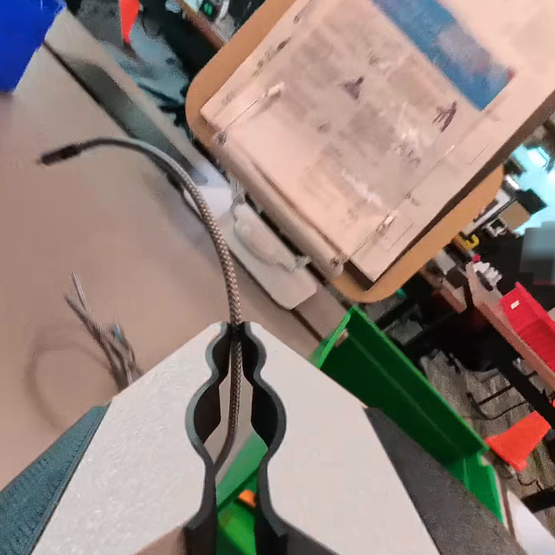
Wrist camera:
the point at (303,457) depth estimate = 0.077 metres.
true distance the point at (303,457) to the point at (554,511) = 4.171 metres.
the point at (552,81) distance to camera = 0.579 metres.
